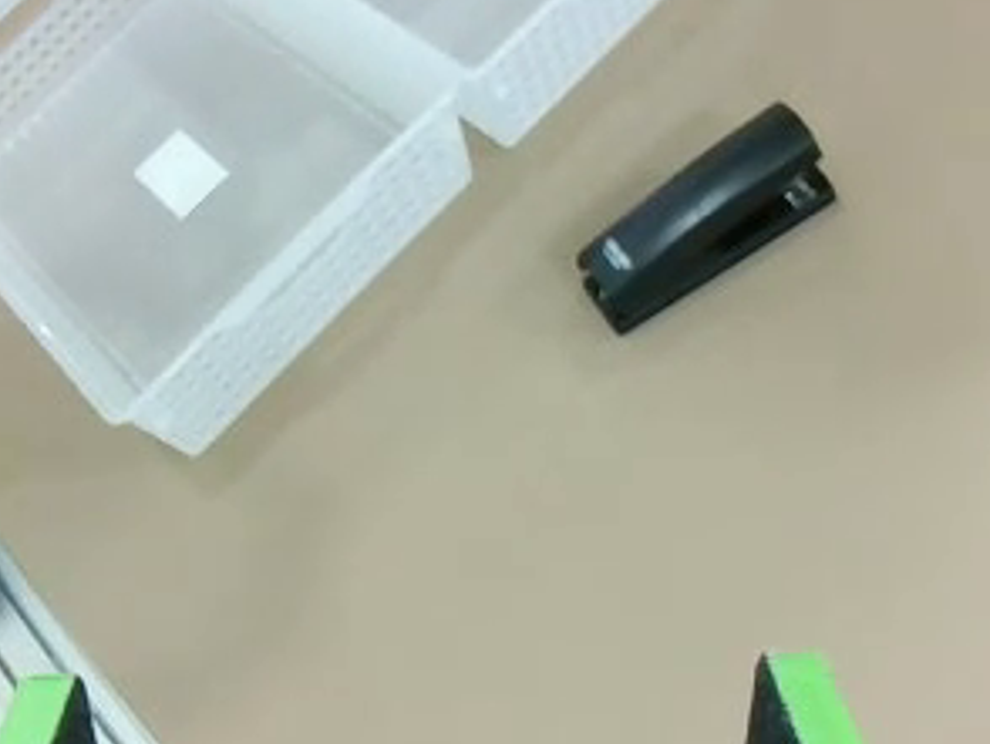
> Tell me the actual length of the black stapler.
~11.6cm
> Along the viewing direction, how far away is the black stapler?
~49.3cm
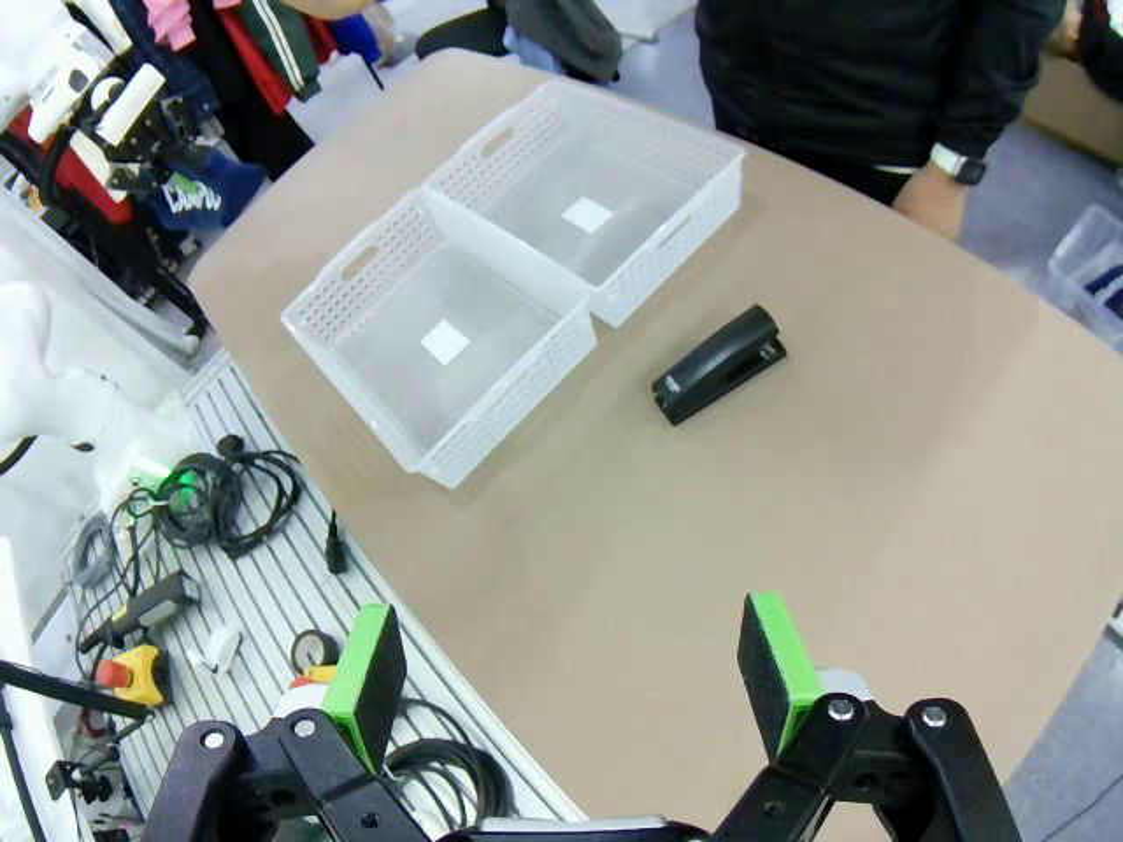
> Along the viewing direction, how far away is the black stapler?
~49.3cm
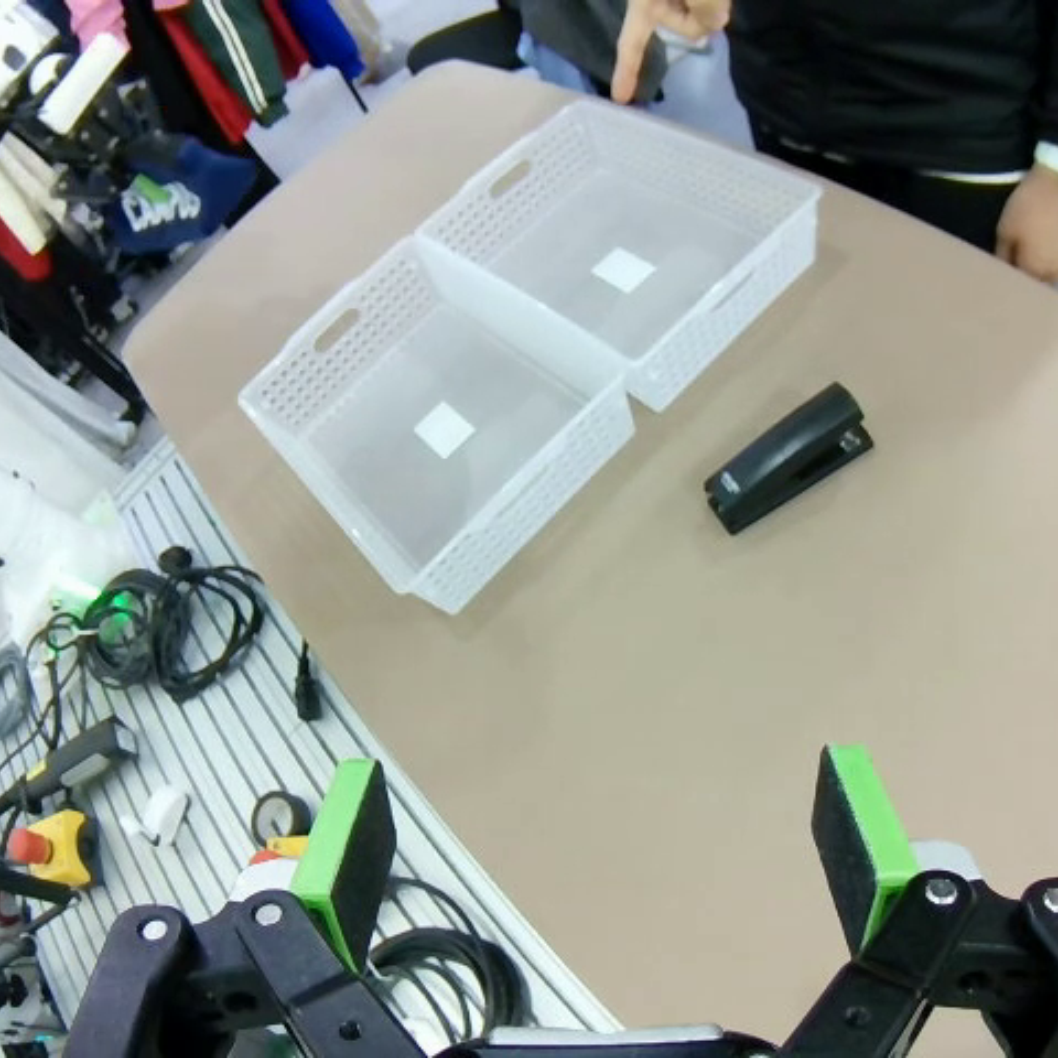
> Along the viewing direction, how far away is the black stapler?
~49.3cm
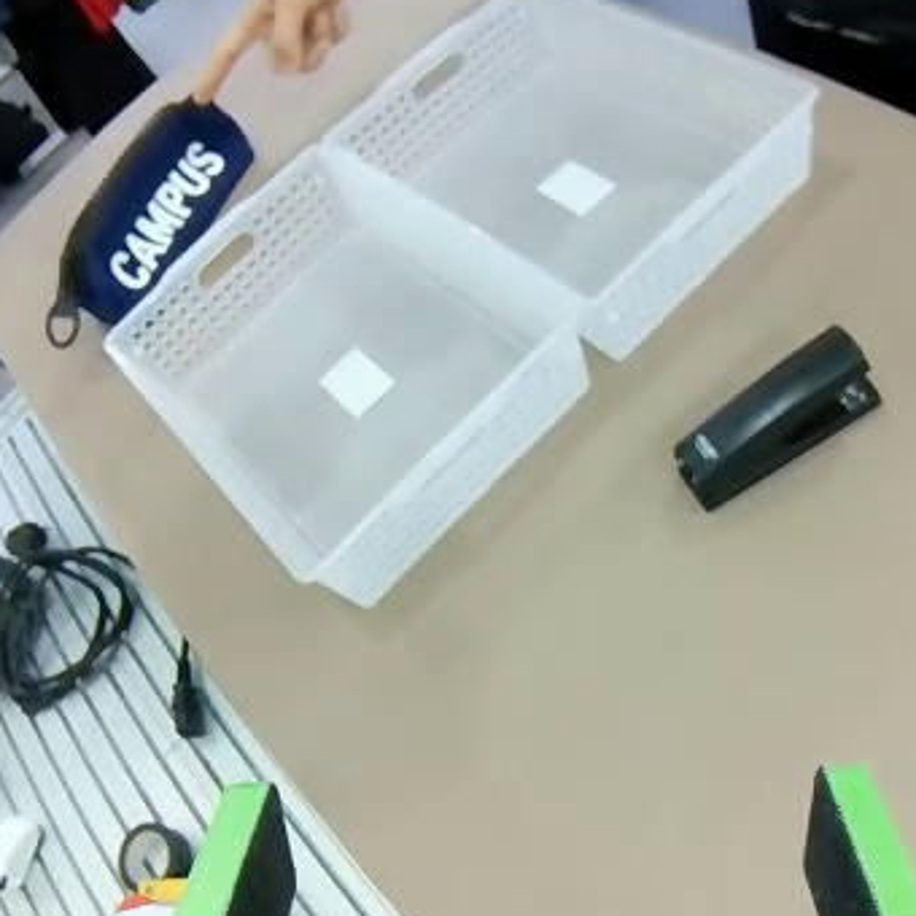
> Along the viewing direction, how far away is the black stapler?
~49.3cm
